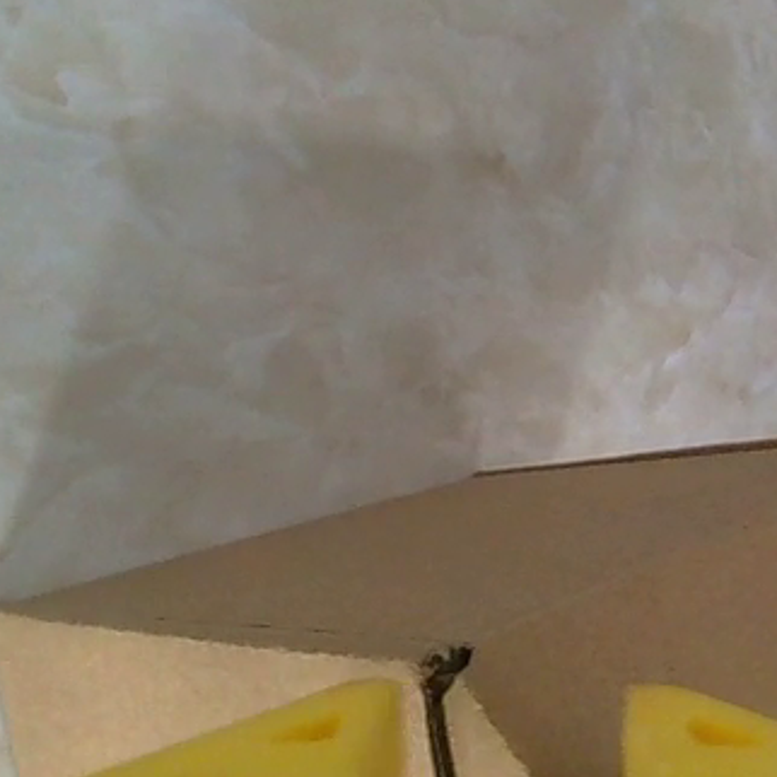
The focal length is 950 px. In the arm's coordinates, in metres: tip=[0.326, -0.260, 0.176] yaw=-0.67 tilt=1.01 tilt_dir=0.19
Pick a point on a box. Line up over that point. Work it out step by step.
Box: pixel (739, 570)
Spot straight below the gripper: (423, 720)
Offset right in the picture: about 0.055 m
Offset up in the picture: about 0.018 m
Picture right, in the arm's axes = (cos(yaw), sin(yaw)) = (cos(-0.67), sin(-0.67)) = (0.784, -0.621)
Picture up, in the arm's axes = (-sin(yaw), cos(yaw)) = (0.621, 0.784)
Move = offset right * picture right + offset up * picture up = 0.055 * (0.784, -0.621) + 0.018 * (0.621, 0.784) = (0.054, -0.020) m
New position = tip + move = (0.326, -0.260) + (0.054, -0.020) = (0.380, -0.280) m
Length of the move = sqrt(0.054^2 + (-0.020)^2) = 0.058 m
Lined up to begin with (within 0.02 m)? 0.058 >= 0.02, so no
